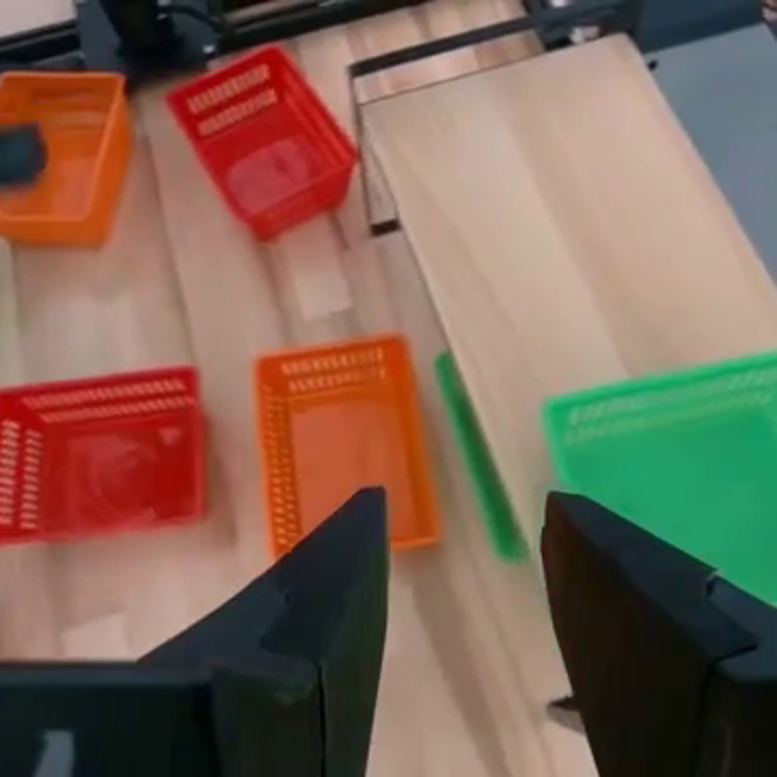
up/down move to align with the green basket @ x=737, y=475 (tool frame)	down 12 centimetres
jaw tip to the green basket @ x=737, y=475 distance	33 centimetres
